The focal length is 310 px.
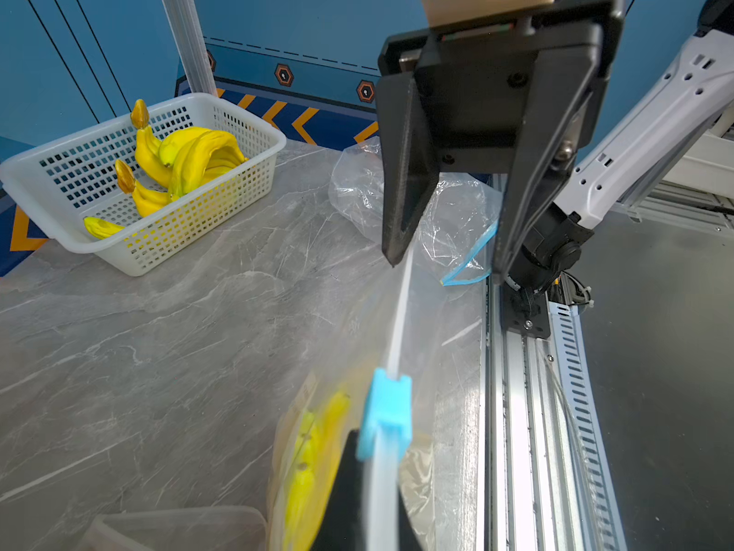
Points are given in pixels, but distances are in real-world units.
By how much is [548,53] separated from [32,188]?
2.168 feet

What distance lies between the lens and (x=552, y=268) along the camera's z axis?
1.452 feet

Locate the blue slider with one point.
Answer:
(386, 415)

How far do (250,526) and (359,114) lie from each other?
0.719m

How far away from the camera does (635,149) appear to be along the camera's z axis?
13.67 inches

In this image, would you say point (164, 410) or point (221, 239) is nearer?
point (164, 410)

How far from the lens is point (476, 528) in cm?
32.2

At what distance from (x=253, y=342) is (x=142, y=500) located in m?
0.181

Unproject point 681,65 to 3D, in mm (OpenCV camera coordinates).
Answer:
(327, -205, 318)

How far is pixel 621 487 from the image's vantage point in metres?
0.353

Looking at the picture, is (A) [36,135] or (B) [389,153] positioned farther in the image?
(A) [36,135]

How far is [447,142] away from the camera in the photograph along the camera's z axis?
17.5cm

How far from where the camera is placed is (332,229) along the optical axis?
563 mm

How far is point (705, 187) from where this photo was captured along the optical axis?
719 mm

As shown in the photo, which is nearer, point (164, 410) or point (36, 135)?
point (164, 410)

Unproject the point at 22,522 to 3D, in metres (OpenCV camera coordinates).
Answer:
(-0.329, 0.221, 0.297)

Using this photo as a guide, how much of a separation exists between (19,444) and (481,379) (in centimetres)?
53.6

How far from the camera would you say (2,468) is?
32.1 cm
